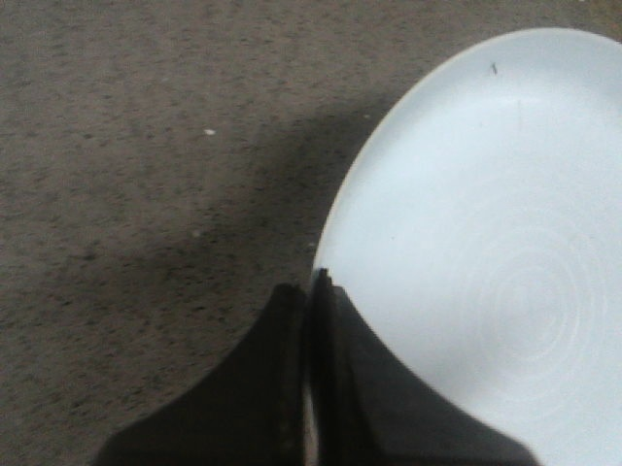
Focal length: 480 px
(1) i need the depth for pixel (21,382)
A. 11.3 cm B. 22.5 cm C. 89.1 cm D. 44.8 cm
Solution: B
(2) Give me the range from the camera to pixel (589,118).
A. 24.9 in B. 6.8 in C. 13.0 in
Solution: B
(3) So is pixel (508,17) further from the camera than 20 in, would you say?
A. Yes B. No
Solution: B
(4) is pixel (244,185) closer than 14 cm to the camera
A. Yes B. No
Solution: B
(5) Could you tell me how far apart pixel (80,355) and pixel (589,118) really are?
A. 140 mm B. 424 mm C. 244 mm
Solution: C
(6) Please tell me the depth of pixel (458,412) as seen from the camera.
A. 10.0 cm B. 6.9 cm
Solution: B
